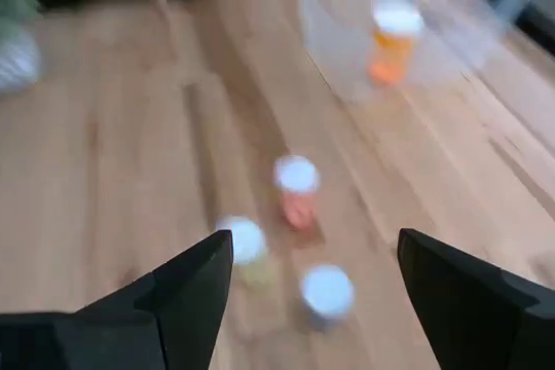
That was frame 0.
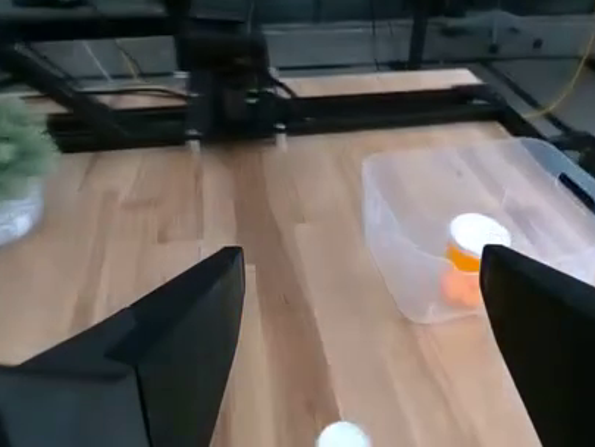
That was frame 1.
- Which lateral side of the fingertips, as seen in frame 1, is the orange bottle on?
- Right.
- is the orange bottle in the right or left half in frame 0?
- Right.
